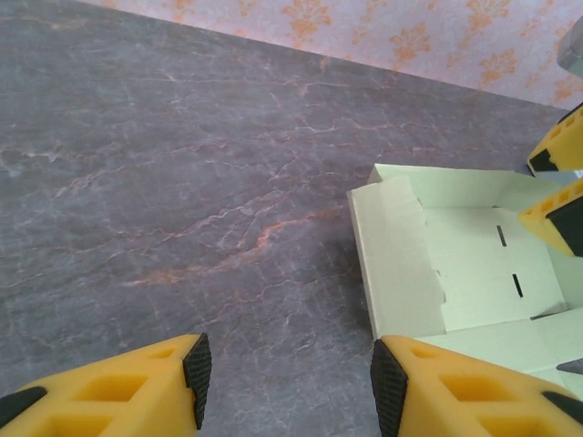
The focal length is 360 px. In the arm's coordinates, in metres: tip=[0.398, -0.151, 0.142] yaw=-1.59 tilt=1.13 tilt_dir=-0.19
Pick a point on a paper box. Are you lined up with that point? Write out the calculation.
Paper box: pixel (458, 278)
Spot straight below the gripper: (215, 422)
Gap right in the picture ≈ 0.183 m
Gap up in the picture ≈ 0.109 m
Picture right, in the arm's axes = (cos(yaw), sin(yaw)) = (cos(-1.59), sin(-1.59)) = (-0.019, -1.000)
Picture up, in the arm's axes = (-sin(yaw), cos(yaw)) = (1.000, -0.019)
Move = gap right × picture right + gap up × picture up = 0.183 × (-0.019, -1.000) + 0.109 × (1.000, -0.019) = (0.106, -0.185) m
New position = tip + move = (0.398, -0.151) + (0.106, -0.185) = (0.504, -0.336) m
Length of the move = √(0.106² + (-0.185)²) = 0.213 m
Lined up (within 0.02 m)? 0.213 ≥ 0.02, so no
